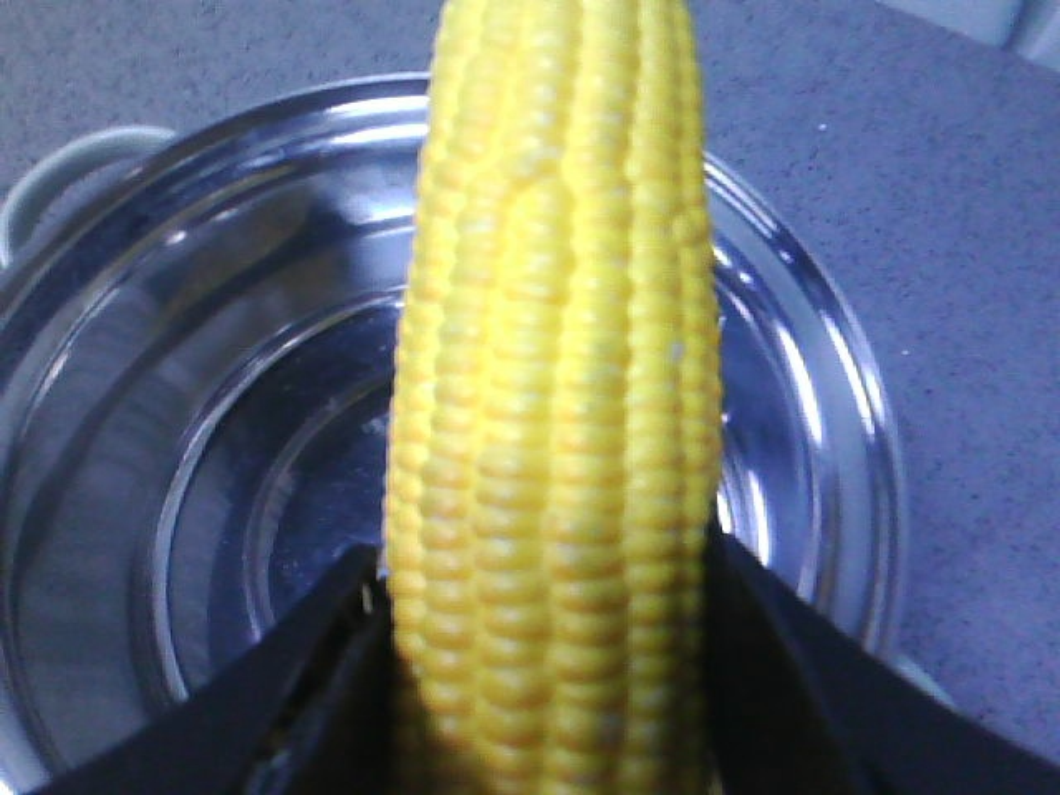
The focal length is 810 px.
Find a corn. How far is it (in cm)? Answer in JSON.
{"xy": [557, 439], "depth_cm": 9.6}
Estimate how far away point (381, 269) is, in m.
0.288
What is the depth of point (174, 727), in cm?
7.2
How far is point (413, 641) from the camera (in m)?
0.098
